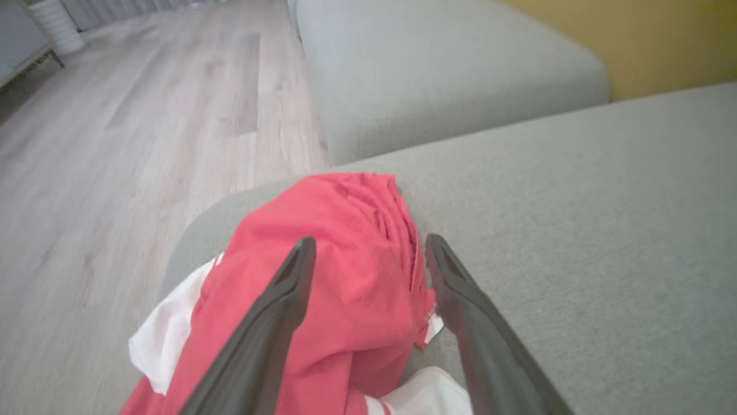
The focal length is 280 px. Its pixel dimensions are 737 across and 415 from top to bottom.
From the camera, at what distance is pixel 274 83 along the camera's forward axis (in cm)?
132.7

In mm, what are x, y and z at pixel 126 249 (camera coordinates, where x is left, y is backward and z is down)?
(699, -788, 85)

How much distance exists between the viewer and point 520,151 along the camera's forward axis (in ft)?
1.090

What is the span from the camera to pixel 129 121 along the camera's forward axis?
1.256m

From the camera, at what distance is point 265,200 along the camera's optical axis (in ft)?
1.112

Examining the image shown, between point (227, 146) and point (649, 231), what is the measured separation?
3.809 ft

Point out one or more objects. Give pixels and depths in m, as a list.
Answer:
- wood floor (115, 143): 1.150 m

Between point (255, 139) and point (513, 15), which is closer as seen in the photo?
point (513, 15)

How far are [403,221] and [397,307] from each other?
89 mm

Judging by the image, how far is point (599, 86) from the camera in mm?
536

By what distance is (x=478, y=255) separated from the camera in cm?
24.4

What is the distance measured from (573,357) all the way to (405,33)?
66.3cm

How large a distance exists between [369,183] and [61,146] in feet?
5.560

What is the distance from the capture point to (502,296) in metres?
0.218

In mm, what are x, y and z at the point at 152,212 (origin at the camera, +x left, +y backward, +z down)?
(683, -870, -22)

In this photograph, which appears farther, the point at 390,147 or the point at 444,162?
the point at 390,147

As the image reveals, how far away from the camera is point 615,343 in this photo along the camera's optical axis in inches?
7.44

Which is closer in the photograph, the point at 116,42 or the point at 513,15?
the point at 513,15
